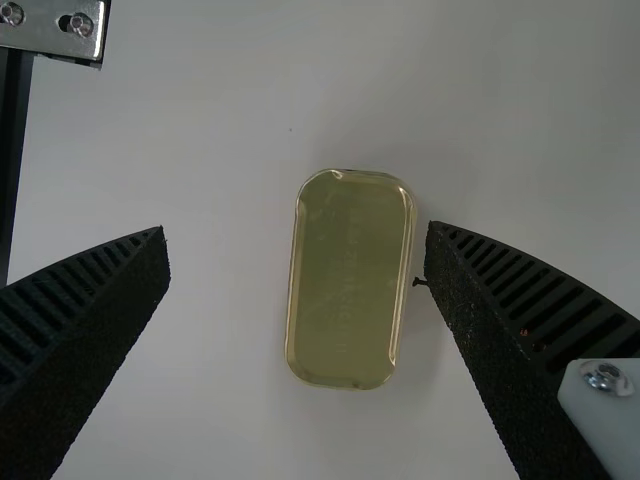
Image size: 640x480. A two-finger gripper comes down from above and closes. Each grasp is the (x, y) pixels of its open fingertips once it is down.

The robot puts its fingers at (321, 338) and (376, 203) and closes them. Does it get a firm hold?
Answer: No

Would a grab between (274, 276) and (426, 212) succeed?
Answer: Yes

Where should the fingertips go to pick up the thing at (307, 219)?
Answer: [[275, 264], [423, 281]]

